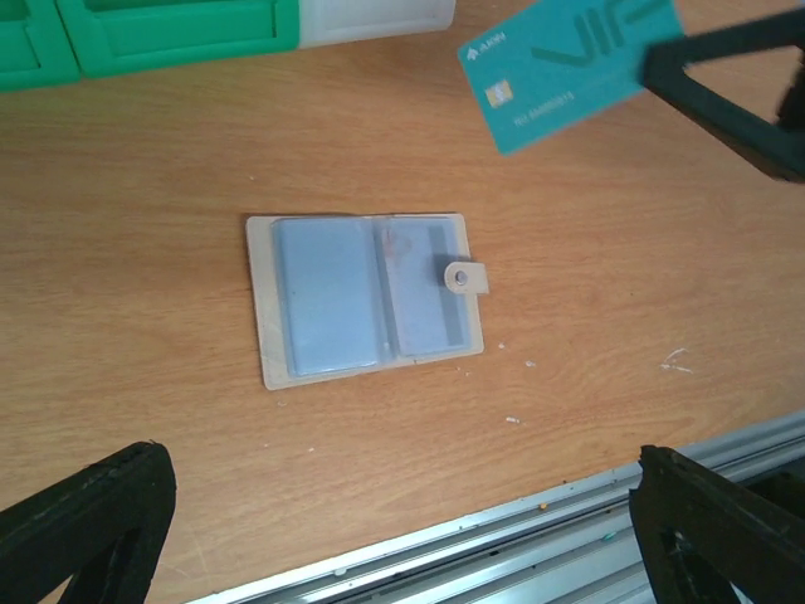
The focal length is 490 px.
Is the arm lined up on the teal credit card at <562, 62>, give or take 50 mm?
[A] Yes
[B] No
[B] No
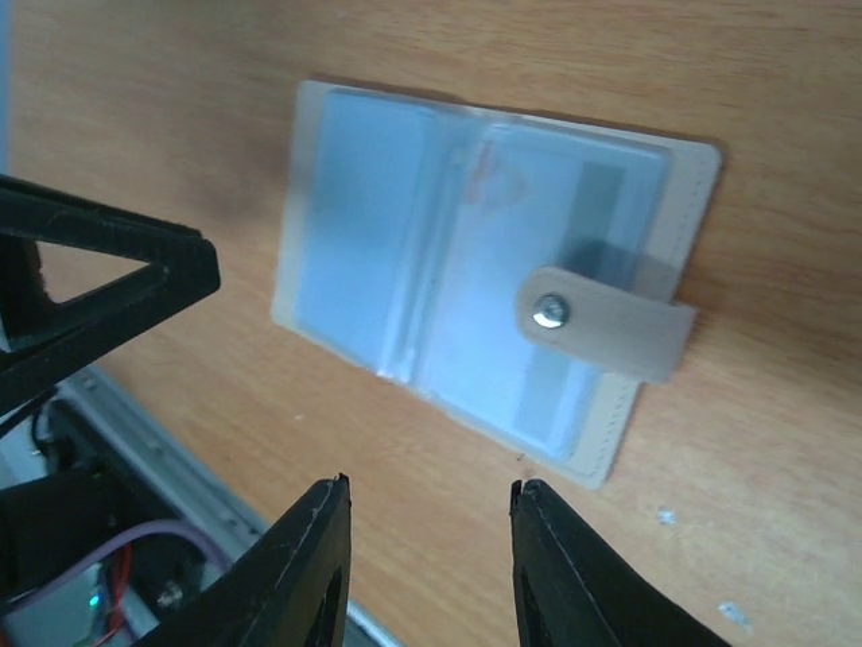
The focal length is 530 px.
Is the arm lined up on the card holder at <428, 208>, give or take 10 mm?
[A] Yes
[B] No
[B] No
